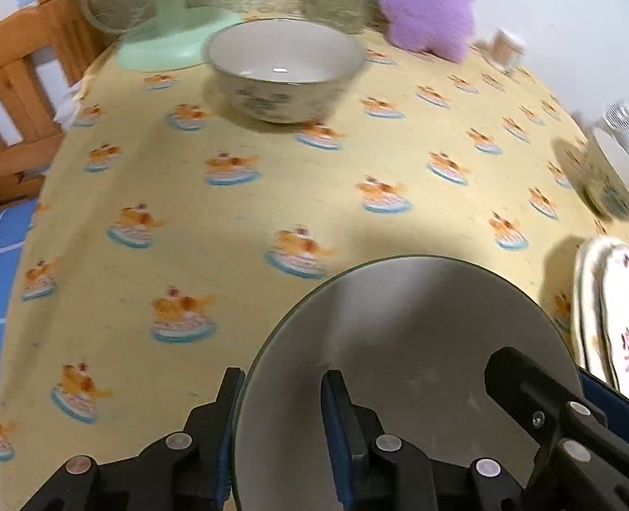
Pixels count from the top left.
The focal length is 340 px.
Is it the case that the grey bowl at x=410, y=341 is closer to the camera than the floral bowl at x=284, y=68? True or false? True
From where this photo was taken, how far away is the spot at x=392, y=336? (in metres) 0.121 m
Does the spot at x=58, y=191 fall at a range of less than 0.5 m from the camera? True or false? True
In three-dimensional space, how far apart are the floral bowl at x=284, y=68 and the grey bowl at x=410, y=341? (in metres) 0.255 m
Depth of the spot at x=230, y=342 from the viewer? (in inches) 7.1 in
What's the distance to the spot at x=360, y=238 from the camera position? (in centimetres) 22.5 cm
